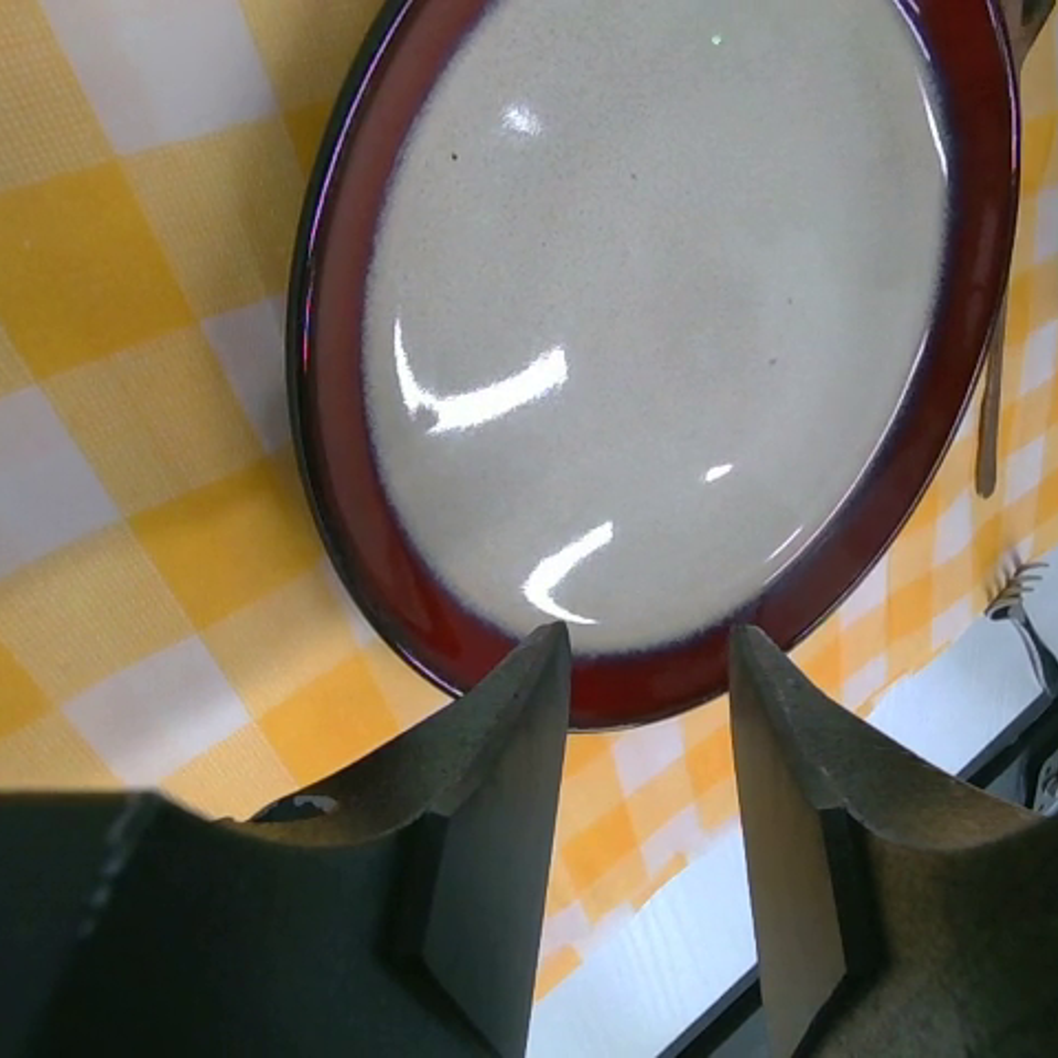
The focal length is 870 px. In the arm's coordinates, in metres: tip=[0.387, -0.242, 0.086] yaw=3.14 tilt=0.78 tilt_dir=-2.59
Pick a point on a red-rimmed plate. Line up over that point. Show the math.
Red-rimmed plate: pixel (653, 270)
Spot straight below the gripper: (479, 524)
Error right in the picture ≈ 0.047 m
Error up in the picture ≈ 0.048 m
Picture right, in the arm's axes = (cos(yaw), sin(yaw)) = (cos(3.14), sin(3.14)) = (-1.000, 0.002)
Picture up, in the arm's axes = (-sin(yaw), cos(yaw)) = (-0.002, -1.000)
Move = error right × picture right + error up × picture up = 0.047 × (-1.000, 0.002) + 0.048 × (-0.002, -1.000) = (-0.047, -0.048) m
Target = tip + move = (0.387, -0.242) + (-0.047, -0.048) = (0.340, -0.290) m
Length of the move = √((-0.047)² + (-0.048)²) = 0.067 m
Lined up before the move (within 0.02 m)? 0.067 ≥ 0.02, so no
